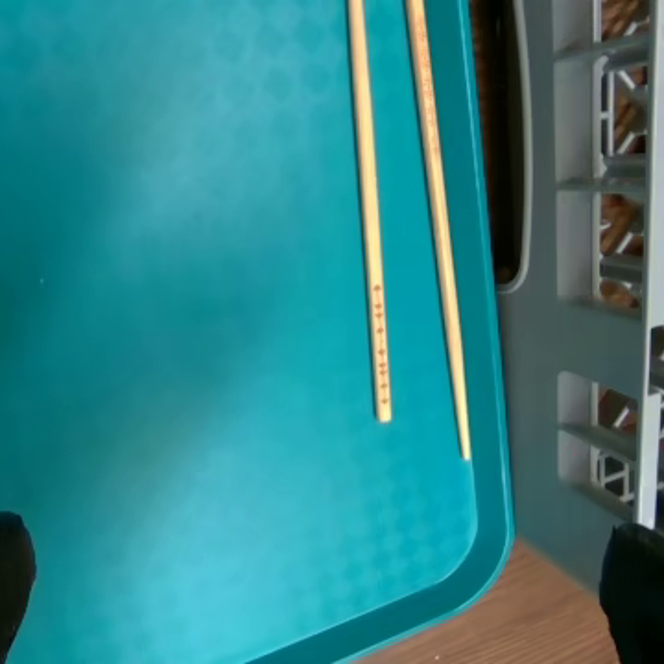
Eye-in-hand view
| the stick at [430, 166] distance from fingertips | 23.0 cm. |
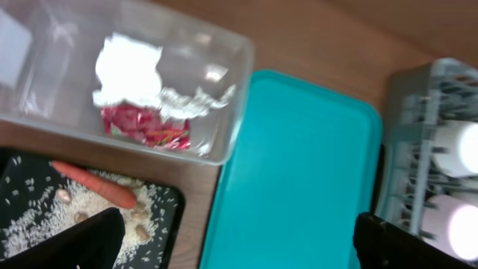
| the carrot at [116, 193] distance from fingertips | 31.4 cm. |
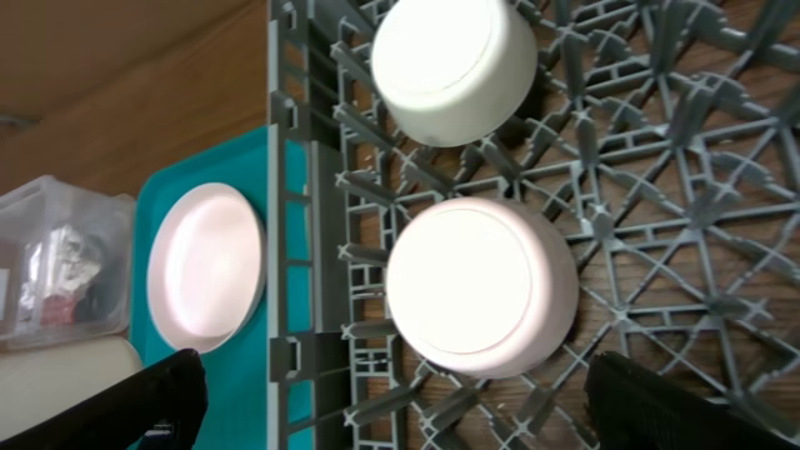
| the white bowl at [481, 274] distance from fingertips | 13.3 cm. |
